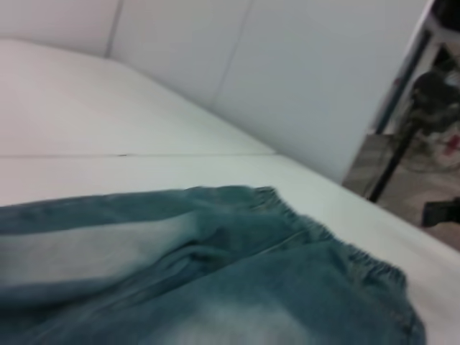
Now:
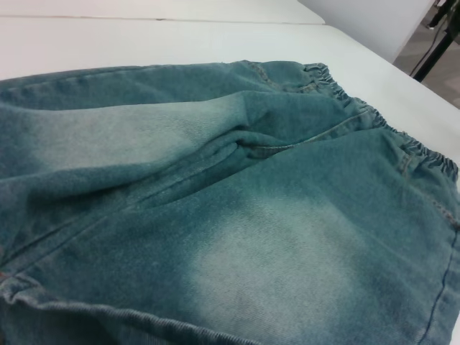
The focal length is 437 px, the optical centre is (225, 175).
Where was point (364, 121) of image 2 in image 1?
[311, 235]
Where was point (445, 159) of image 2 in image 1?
[391, 267]
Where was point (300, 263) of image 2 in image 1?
out of view
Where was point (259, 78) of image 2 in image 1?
[213, 201]
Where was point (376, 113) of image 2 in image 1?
[323, 228]
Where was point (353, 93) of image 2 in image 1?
[303, 212]
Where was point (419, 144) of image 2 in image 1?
[365, 255]
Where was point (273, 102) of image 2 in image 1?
[224, 219]
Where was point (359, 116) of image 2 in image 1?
[306, 231]
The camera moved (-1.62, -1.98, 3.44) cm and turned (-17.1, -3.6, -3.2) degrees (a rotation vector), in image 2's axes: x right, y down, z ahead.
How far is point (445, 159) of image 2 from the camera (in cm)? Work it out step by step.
Same point in image 1: (391, 267)
Lens distortion: small
With the camera's turn undone = (391, 267) rotated by (17.1, 3.6, 3.2) degrees = (418, 146)
Disparity in x = 418 - 445 = -27 px
Pixels from centre = 418 - 225 = 193 px
Depth = (focal length * move right - pixels from centre * move ahead) / disparity = (437 * (-1.62) - 193 * 3.44) / (-27) = (-707.94 - 663.92) / (-27) = -1371.86 / (-27) = 50.8 cm
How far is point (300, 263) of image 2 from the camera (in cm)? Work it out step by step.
Same point in image 1: out of view, so can't triangulate
Depth: about 30.4 cm
